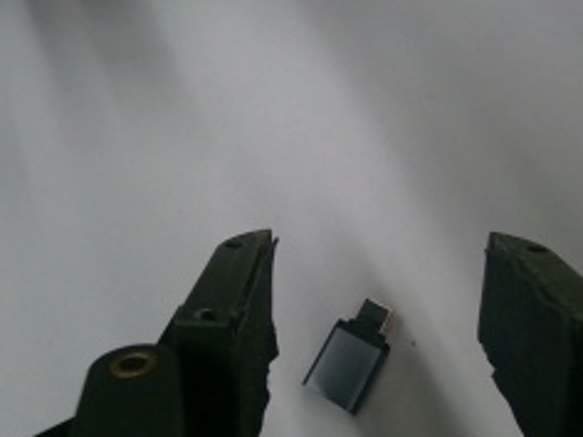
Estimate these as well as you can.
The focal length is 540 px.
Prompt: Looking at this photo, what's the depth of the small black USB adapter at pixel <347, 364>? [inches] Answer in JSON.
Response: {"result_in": 5.0}

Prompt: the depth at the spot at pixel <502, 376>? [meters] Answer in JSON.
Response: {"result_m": 0.090}

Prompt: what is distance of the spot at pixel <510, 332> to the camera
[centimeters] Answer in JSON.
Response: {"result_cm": 8.7}

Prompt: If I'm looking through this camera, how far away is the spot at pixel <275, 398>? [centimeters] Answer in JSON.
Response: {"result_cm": 13.3}

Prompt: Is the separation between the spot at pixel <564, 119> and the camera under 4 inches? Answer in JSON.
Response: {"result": false}

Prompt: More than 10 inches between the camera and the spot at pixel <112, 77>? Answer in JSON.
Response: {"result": false}

